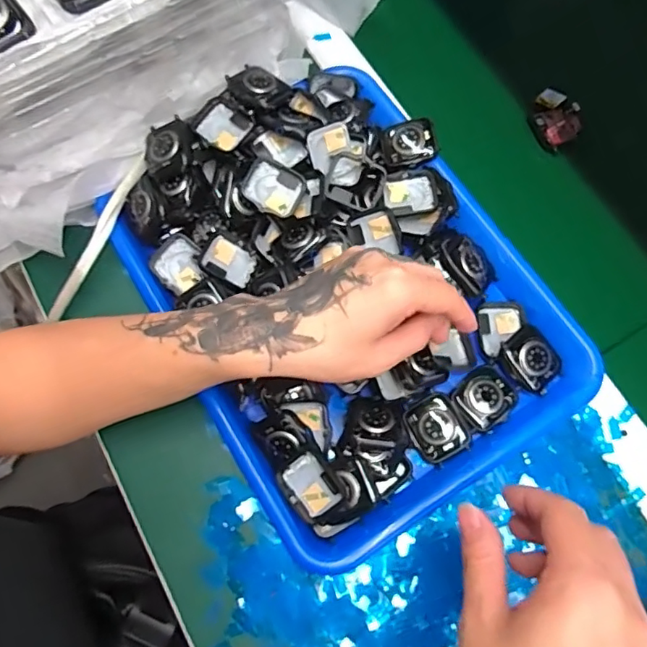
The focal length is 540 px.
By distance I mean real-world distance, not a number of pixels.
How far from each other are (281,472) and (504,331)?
0.193 meters

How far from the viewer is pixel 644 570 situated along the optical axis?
1.169 ft

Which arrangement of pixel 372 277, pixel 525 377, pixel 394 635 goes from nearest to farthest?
pixel 372 277, pixel 394 635, pixel 525 377

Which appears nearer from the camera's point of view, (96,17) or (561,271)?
(96,17)

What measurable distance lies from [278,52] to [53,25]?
18.6 cm

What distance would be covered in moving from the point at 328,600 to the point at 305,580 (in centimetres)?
1.9

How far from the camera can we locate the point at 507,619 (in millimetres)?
231

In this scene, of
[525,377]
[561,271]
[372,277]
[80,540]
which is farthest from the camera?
[561,271]

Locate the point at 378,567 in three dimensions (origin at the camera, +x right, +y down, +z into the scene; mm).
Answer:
(36, 162, 360)

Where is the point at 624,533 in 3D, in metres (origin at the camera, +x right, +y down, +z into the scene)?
(0.203, 0.142, 0.366)

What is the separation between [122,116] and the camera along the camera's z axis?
38.9 centimetres

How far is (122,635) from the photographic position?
1.308ft

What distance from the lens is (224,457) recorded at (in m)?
0.381

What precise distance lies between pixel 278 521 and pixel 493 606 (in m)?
0.151

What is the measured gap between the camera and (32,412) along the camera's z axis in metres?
0.335

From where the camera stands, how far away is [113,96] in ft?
1.251

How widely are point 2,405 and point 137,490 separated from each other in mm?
101

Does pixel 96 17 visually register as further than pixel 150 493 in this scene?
No

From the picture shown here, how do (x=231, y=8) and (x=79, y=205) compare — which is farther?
(x=79, y=205)

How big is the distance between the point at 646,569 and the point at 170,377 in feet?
1.087

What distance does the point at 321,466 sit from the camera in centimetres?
34.8

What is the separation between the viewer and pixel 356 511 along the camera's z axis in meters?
0.346

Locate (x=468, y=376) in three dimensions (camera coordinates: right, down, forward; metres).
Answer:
(0.105, 0.038, 0.391)
